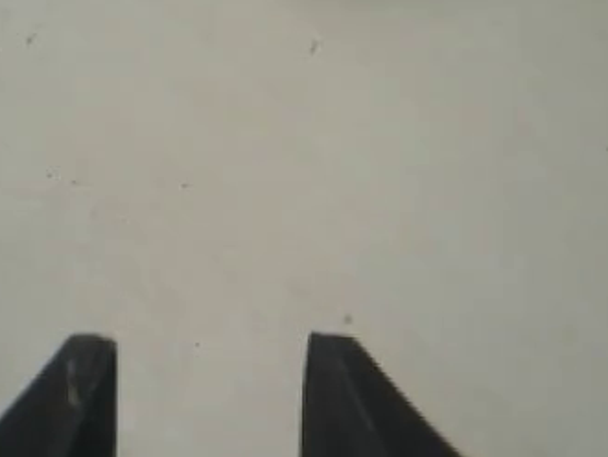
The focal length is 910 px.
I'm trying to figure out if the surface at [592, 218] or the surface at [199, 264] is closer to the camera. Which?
the surface at [199, 264]
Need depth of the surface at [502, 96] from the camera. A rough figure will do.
roughly 15 inches
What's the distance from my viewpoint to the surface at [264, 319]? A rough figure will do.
roughly 13 inches
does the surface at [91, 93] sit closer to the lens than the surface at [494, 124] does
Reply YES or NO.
YES
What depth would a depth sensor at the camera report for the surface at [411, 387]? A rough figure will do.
roughly 13 inches
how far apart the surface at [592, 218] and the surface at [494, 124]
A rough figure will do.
roughly 2 inches
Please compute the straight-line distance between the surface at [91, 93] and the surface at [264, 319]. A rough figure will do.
roughly 4 inches
